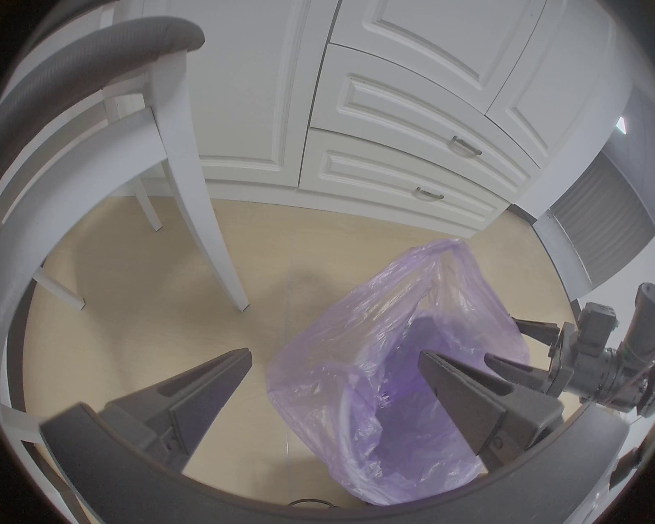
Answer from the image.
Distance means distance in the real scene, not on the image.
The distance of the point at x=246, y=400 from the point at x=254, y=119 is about 583 mm.
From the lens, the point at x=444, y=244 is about 138 mm away.
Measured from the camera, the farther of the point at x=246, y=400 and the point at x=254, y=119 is the point at x=254, y=119.
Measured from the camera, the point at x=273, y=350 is 355 mm away.
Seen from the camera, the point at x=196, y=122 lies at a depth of 312 mm.
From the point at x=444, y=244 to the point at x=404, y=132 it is 376 mm.
